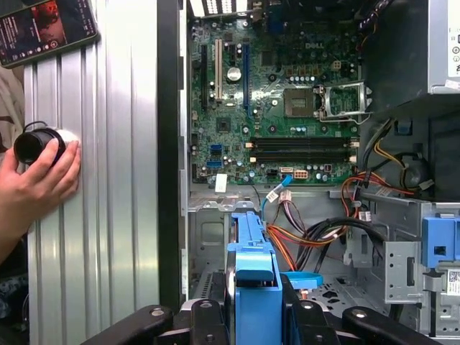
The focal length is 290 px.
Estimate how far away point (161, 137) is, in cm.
26.5
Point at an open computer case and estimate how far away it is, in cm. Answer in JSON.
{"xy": [169, 143], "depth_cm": 26.5}
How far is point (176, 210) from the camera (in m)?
0.266
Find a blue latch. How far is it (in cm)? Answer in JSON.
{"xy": [438, 245], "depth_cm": 26.0}
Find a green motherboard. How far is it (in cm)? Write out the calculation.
Location: (277, 108)
Opposite edges: (274, 181), (275, 34)
Span in the image = √((275 - 274)² + (181 - 34)²) = 147 px
Real span ≈ 21.4 cm
Distance = focal length · real span / span in the image = 290 · 21.4 / 147 = 42.2 cm
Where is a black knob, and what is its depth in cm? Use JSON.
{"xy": [34, 143], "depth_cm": 40.0}
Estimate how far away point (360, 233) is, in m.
0.371
